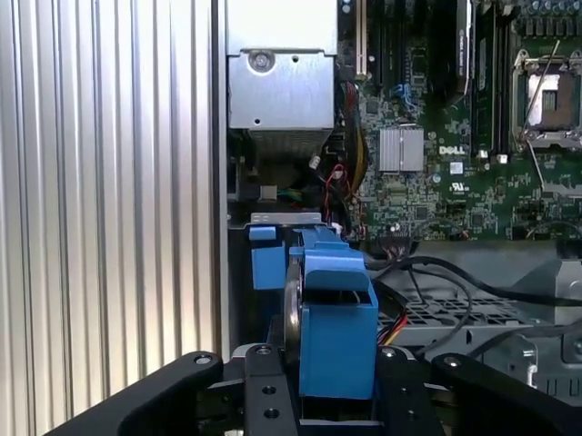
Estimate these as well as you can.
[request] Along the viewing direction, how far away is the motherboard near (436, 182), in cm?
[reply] around 35.7 cm
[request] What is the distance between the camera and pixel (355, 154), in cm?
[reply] around 29.5 cm
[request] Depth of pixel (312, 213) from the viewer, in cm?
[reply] around 22.8 cm
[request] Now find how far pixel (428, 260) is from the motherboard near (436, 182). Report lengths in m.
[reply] around 0.079 m
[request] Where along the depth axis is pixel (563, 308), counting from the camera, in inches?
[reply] around 11.4 in
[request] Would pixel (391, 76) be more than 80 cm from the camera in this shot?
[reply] no
